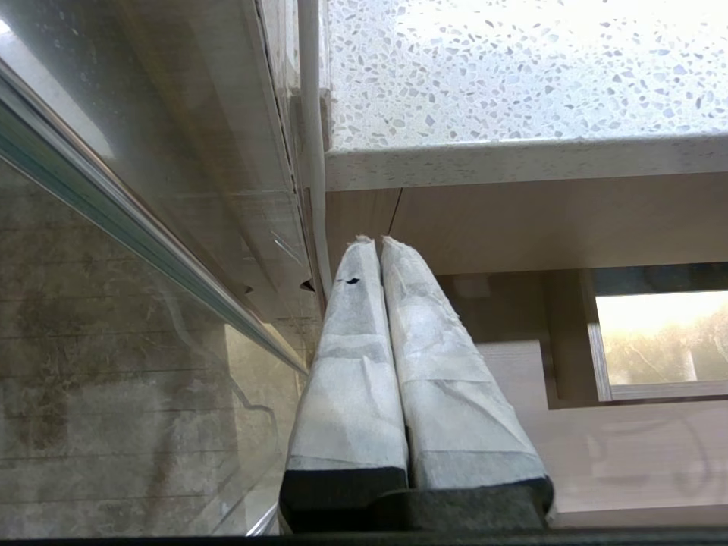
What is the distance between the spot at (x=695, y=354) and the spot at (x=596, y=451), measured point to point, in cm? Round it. Estimated: 23 centimeters.
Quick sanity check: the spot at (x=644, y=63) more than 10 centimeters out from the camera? yep
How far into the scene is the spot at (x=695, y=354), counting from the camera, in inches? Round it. The depth is 31 inches.
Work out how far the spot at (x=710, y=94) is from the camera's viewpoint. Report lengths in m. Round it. I'd say 0.23 meters.
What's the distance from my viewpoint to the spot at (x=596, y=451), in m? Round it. About 0.72 meters from the camera.
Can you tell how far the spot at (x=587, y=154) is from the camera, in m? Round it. It's 0.23 meters away.
